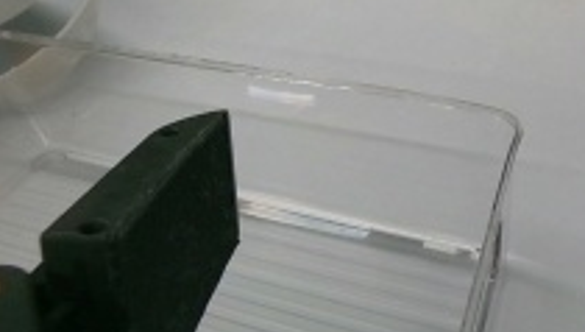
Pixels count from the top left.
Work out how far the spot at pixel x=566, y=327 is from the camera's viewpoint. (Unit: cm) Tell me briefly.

22.7 cm.

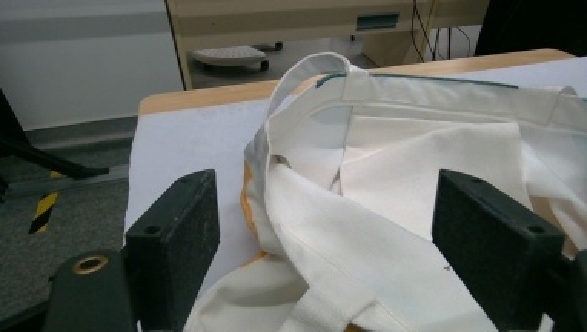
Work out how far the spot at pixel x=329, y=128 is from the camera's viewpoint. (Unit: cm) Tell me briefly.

31.7 cm.

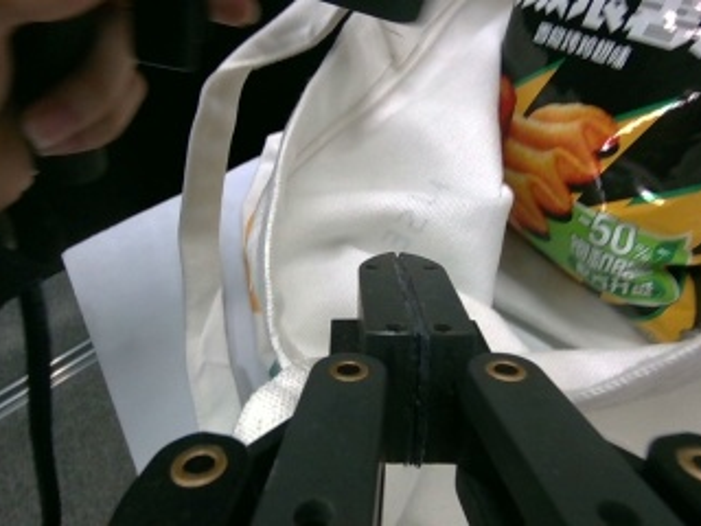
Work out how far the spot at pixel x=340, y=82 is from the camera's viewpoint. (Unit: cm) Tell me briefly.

19.9 cm.

